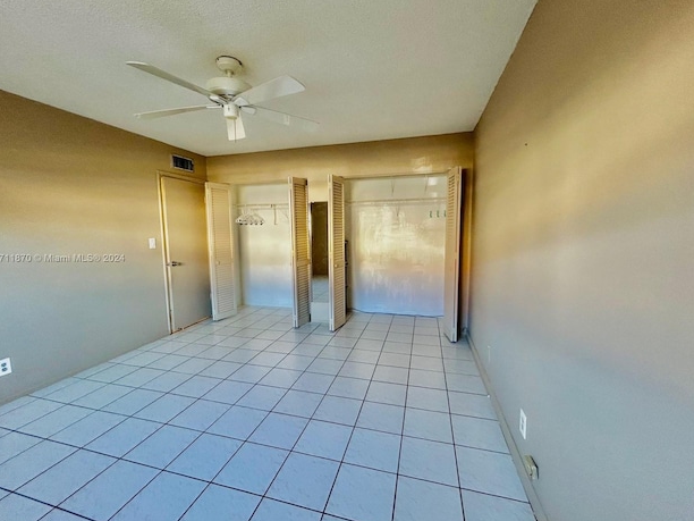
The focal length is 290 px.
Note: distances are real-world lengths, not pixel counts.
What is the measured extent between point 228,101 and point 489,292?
259 cm

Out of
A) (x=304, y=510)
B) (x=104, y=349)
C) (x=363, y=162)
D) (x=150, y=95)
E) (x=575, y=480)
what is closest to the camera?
(x=575, y=480)

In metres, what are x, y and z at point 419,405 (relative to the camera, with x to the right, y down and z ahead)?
(0.58, 1.16, 2.30)

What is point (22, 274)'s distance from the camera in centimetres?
244

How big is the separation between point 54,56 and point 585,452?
359 cm

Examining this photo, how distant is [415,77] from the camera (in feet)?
7.46

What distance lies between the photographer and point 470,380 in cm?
266

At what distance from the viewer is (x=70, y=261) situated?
9.11ft

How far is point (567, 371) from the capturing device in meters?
1.16

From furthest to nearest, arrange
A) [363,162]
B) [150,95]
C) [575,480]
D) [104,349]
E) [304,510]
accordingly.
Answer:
[363,162]
[104,349]
[150,95]
[304,510]
[575,480]

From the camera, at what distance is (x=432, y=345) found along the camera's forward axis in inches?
136

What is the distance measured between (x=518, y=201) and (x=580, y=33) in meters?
0.89

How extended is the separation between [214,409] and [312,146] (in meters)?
3.46

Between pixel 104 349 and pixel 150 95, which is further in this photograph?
pixel 104 349

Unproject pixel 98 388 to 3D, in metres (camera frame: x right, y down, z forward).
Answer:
(-2.27, 1.16, 2.57)

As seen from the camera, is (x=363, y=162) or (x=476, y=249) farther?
(x=363, y=162)

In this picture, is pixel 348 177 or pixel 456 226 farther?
pixel 348 177

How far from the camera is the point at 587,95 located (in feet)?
3.38

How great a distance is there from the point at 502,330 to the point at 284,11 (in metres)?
2.45

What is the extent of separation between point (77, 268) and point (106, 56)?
6.71 ft

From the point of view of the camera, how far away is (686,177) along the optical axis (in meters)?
0.64

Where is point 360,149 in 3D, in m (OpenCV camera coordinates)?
(0.18, -1.56, 3.99)

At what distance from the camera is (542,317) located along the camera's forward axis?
1.42 metres
